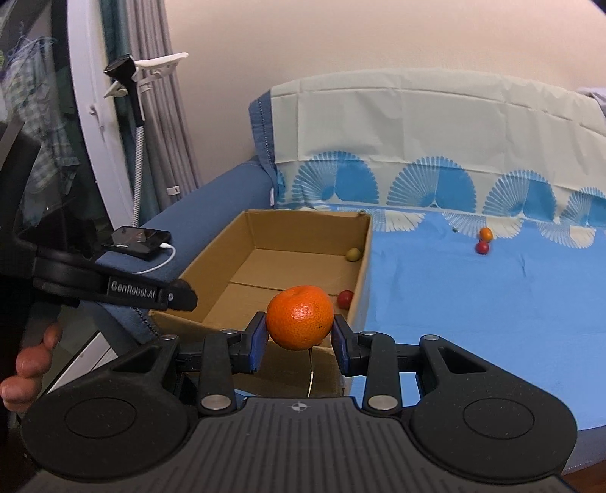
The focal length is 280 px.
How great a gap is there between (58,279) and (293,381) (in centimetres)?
29.7

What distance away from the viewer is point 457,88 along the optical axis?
0.608 m

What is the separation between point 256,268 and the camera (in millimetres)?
603

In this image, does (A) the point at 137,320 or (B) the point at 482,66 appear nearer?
(A) the point at 137,320

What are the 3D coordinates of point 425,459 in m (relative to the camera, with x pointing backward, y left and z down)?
(-0.038, -0.023, 0.037)

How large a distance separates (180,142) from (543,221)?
54.43 inches

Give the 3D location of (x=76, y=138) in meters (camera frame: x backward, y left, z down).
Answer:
(-0.884, 0.992, -0.507)

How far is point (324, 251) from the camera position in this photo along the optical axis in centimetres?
61.9

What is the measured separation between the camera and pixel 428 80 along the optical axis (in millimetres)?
631

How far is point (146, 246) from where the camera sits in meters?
0.453

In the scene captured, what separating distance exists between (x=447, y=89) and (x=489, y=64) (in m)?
0.241

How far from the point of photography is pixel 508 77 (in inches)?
21.25

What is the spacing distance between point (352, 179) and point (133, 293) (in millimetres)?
753

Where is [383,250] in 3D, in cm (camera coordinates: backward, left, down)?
(-65.4, -19.6, -0.9)

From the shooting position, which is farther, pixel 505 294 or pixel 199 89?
pixel 199 89

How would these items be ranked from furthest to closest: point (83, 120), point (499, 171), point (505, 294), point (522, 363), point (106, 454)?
point (83, 120) > point (499, 171) > point (505, 294) > point (522, 363) > point (106, 454)

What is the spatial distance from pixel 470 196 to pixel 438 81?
1.137 ft

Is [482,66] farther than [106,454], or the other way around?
[482,66]

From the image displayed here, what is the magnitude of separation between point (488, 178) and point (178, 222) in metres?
0.823

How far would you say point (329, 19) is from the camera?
704 millimetres

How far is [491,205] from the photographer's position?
69.0cm

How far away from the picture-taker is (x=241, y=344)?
99 millimetres

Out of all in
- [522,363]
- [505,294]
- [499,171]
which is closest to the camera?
[522,363]
